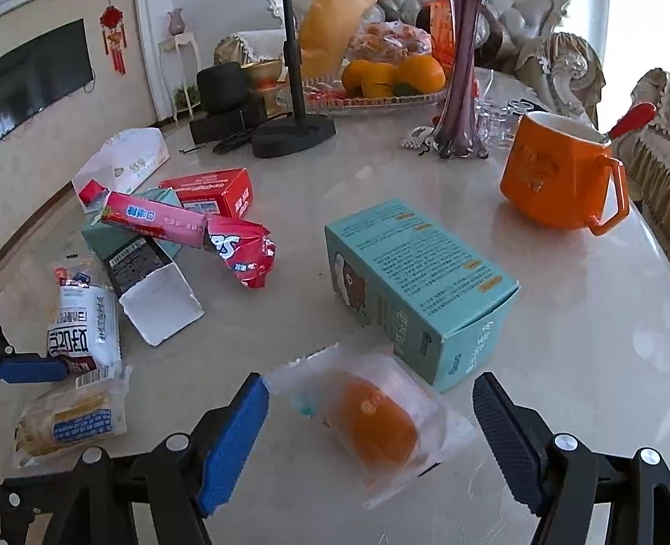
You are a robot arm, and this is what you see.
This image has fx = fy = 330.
**Point to a wrapped bun.**
[373, 421]

**Determine whether pixel [122, 116] is positioned at a distance of less than 5000 mm from the camera. Yes or no?**
Yes.

**From the camera, how far is the vase at pixel [460, 82]? Measure in mm. A rough figure will do. Digits only.**
285

**Where in the image do you see the desk, and how far from the camera (in mm)?**
[605, 368], 126 mm

**Give the pixel coordinates of the mug.**
[557, 172]

